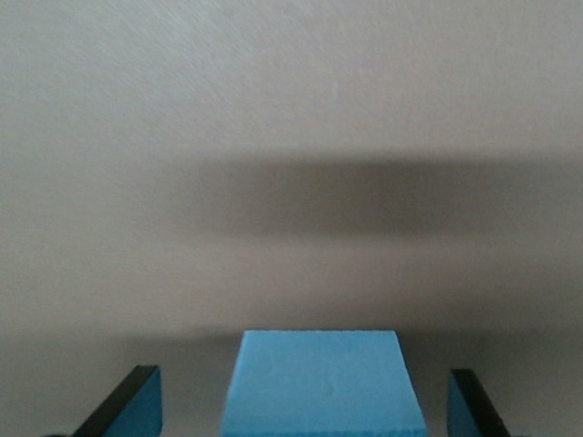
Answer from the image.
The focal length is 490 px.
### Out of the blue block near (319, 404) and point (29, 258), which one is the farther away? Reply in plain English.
Depth comparison of the blue block near (319, 404) and point (29, 258): the farther is point (29, 258).

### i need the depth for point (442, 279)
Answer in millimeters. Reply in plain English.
The depth of point (442, 279) is 186mm.

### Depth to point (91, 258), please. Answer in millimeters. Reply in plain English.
From the lens, point (91, 258) is about 190mm away.

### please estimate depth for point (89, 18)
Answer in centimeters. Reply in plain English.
The depth of point (89, 18) is 16.7cm.

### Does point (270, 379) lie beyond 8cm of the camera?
Yes

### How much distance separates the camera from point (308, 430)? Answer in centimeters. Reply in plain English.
The range from the camera to point (308, 430) is 13.6cm.

